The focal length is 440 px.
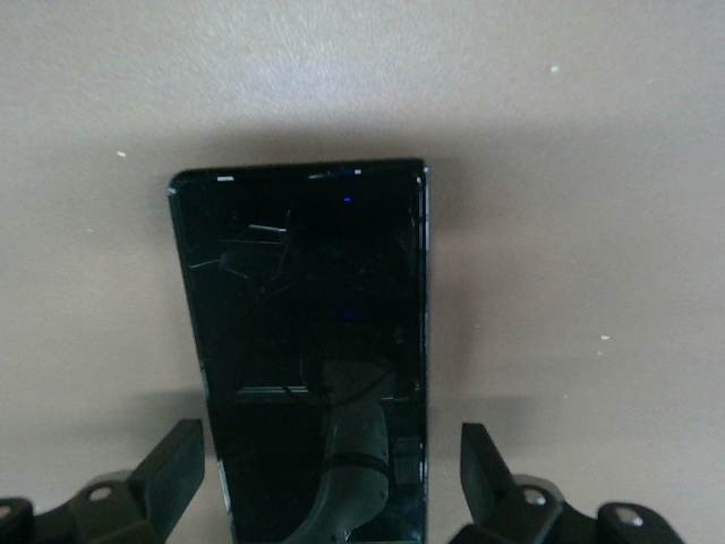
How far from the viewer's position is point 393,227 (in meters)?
0.112

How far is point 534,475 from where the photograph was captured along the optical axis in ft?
0.544

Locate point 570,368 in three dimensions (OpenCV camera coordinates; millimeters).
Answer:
(71, 33, 150)

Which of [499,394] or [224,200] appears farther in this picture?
[499,394]

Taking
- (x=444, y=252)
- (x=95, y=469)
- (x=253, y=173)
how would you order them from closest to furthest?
1. (x=253, y=173)
2. (x=444, y=252)
3. (x=95, y=469)

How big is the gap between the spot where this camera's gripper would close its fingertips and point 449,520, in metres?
0.059

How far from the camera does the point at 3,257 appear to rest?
13.3 centimetres

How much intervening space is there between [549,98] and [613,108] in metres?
0.019

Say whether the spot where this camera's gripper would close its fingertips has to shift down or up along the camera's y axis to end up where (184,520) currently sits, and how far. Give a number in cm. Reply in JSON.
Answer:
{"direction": "down", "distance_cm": 3.7}

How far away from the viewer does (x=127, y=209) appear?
129mm

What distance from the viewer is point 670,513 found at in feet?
0.571

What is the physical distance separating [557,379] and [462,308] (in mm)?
45

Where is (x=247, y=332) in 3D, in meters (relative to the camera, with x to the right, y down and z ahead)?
(-0.033, 0.016, 0.122)

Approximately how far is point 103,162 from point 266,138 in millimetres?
47

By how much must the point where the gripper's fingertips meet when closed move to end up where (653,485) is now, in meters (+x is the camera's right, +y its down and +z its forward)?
(0.123, 0.023, 0.005)

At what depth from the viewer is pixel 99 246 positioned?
13.2 cm

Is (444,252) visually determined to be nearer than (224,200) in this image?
No

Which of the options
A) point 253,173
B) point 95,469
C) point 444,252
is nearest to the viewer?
point 253,173

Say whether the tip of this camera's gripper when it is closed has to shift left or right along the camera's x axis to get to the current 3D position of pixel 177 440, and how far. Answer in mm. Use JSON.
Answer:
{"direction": "left", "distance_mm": 47}

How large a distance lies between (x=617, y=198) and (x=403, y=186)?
7.0cm

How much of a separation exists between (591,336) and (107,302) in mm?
159

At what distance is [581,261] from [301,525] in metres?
0.125

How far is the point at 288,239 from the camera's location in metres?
0.114

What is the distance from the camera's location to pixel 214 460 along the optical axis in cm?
16.0

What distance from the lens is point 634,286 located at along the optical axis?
0.461 feet

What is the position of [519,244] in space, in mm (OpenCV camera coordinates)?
(47, -9, 135)
